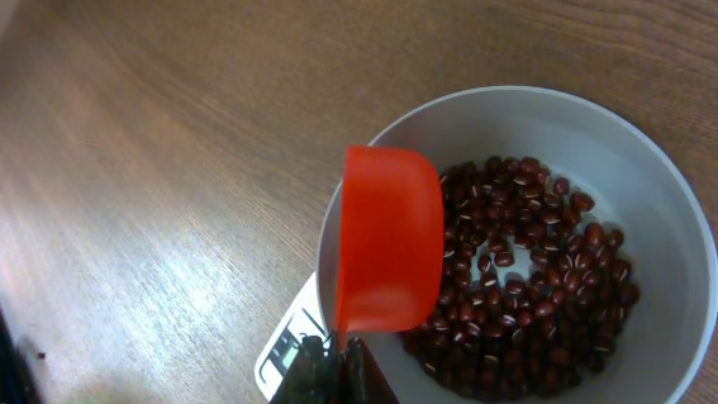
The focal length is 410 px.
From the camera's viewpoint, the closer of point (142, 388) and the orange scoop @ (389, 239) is the orange scoop @ (389, 239).
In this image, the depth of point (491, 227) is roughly 17.1 cm.
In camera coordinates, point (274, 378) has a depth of 24.0 cm.
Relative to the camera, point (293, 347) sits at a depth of 23.5 cm.
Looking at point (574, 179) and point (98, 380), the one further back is point (98, 380).
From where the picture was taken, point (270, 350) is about 24.6 cm away.
